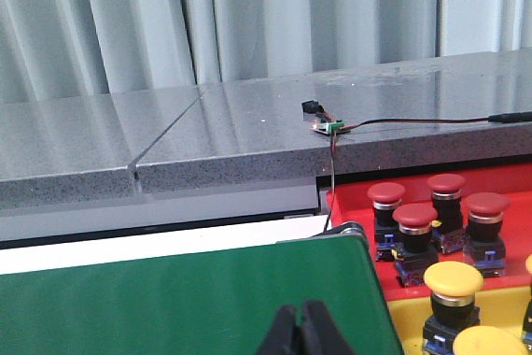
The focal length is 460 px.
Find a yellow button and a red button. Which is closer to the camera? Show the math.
Yellow button: pixel (490, 352), depth ≈ 25.2 cm
Red button: pixel (412, 215), depth ≈ 40.3 cm
Compare the depths: 25.2 < 40.3
Closer to the camera: yellow button
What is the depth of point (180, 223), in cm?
61.3
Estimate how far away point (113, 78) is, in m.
1.150
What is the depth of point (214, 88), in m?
1.037
